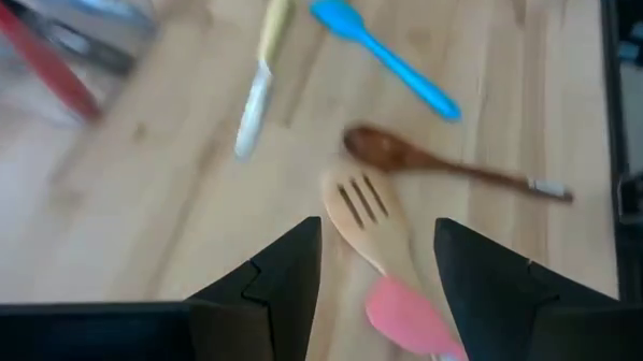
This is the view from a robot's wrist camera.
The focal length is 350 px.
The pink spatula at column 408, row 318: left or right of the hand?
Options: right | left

right

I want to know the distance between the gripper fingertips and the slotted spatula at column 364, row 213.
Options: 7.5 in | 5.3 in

7.5 in

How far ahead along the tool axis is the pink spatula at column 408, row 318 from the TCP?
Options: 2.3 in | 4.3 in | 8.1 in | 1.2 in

4.3 in

